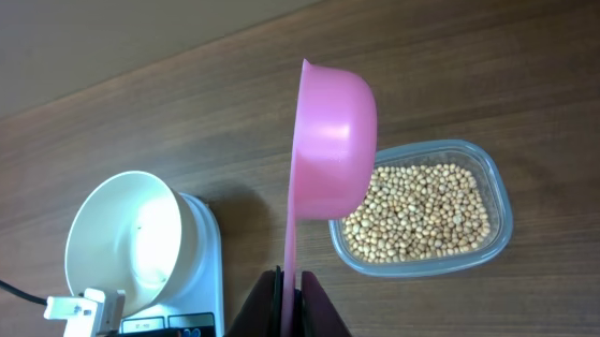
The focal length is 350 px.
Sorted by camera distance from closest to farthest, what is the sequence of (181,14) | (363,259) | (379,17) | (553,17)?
(363,259) < (553,17) < (379,17) < (181,14)

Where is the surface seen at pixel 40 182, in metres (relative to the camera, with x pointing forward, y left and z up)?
(0.621, 0.478, -0.027)

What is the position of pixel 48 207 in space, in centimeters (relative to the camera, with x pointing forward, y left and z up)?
(59.5, 44.2, -6.9)

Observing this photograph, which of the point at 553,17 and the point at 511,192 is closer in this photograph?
the point at 511,192

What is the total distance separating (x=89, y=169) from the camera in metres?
0.589

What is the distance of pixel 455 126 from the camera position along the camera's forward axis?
0.409m

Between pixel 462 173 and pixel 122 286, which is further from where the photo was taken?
pixel 122 286

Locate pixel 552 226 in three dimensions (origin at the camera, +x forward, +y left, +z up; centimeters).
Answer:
(35.0, -24.9, -5.8)

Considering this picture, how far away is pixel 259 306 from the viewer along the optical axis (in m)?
0.072

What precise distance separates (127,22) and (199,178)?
269 millimetres

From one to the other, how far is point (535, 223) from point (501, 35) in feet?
0.744

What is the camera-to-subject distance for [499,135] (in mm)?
390

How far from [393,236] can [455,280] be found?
0.090 metres

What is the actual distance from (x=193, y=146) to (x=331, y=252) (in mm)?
265

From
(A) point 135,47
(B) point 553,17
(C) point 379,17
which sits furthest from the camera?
(A) point 135,47

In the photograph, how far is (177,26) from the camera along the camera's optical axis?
21.27 inches

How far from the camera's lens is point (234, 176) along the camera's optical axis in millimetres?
488

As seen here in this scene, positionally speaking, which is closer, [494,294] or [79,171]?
[494,294]

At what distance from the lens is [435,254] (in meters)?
0.333

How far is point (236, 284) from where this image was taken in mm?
440

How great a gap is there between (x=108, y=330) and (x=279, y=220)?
0.709 feet

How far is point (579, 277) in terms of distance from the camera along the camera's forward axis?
1.089 feet

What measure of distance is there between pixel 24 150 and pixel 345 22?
0.659 metres
